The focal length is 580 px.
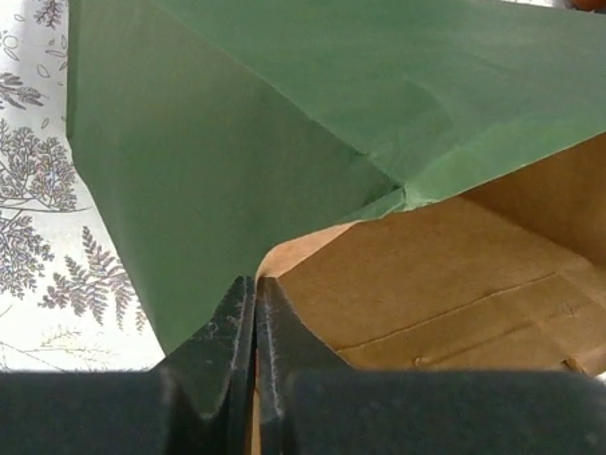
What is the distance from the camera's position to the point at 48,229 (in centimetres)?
33.6

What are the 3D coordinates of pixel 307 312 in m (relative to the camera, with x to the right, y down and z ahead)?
(0.001, 0.034, 0.234)

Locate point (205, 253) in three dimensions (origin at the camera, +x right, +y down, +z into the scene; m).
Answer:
(-0.030, 0.008, 0.175)

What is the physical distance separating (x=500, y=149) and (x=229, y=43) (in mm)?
87

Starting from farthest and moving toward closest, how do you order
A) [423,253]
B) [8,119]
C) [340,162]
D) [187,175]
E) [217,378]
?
[8,119], [423,253], [187,175], [340,162], [217,378]

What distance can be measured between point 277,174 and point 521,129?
0.06 meters

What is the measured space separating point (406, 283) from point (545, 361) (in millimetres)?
62

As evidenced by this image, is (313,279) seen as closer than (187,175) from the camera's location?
No

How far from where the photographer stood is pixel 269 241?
145mm

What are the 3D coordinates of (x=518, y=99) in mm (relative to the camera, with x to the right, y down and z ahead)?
(55, -33, 149)

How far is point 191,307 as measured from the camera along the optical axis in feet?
0.59

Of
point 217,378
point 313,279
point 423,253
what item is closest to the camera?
point 217,378

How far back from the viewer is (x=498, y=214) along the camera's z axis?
1.001ft

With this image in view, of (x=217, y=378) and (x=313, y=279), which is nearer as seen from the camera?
(x=217, y=378)

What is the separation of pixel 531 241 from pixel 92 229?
24.9 centimetres

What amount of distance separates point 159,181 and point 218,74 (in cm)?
5.4

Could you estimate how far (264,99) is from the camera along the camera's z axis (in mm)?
149

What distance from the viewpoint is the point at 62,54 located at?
34.3cm

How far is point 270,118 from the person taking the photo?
14.7 cm

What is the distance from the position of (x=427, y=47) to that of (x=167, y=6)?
0.304 ft

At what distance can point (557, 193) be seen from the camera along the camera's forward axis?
0.28 meters

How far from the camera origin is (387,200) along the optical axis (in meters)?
0.12

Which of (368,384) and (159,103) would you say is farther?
(159,103)
